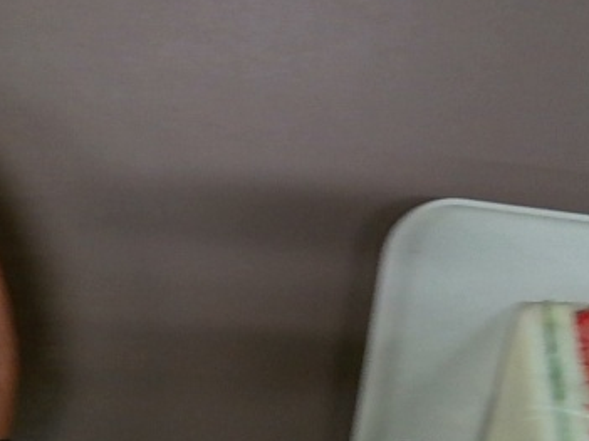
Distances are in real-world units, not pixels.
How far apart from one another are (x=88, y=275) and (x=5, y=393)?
2.95 inches

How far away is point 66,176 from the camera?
339 millimetres

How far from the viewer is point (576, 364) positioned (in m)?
0.328

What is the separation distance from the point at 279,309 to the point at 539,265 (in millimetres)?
138

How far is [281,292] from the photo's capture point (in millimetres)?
350

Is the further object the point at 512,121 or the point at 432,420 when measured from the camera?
the point at 432,420

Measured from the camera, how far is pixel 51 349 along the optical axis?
355 millimetres

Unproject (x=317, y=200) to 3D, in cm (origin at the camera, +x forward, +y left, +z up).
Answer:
(34.1, -1.2, 1.0)

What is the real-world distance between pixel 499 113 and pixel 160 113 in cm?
17.2

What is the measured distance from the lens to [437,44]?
1.077 feet

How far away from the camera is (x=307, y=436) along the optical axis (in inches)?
14.34

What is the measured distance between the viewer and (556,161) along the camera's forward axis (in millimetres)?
338

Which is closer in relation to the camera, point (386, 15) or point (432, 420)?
point (386, 15)

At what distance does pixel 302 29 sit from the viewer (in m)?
0.327

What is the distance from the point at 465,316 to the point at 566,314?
0.167 ft

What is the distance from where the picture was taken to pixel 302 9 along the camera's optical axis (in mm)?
326

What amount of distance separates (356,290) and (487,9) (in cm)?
15.5

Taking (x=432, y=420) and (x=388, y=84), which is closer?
(x=388, y=84)

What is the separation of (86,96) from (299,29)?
0.114 m

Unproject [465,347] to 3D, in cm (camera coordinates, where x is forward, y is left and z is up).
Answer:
(35.2, -9.2, -6.9)

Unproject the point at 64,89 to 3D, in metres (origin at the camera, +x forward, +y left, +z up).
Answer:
(0.332, 0.119, 0.067)
